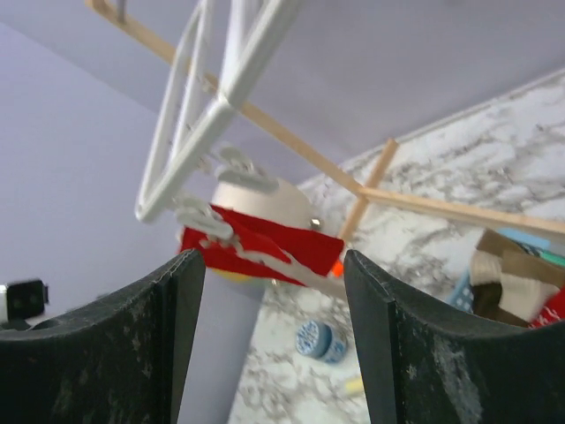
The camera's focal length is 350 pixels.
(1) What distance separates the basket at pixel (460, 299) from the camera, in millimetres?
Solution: Around 421 millimetres
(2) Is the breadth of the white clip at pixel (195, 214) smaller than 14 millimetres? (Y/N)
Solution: N
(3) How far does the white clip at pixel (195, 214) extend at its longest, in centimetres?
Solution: Around 5.7 centimetres
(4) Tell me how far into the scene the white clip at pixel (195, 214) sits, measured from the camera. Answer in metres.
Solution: Around 0.321 metres
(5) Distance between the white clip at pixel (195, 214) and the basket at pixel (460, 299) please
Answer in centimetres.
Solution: Around 33.1 centimetres
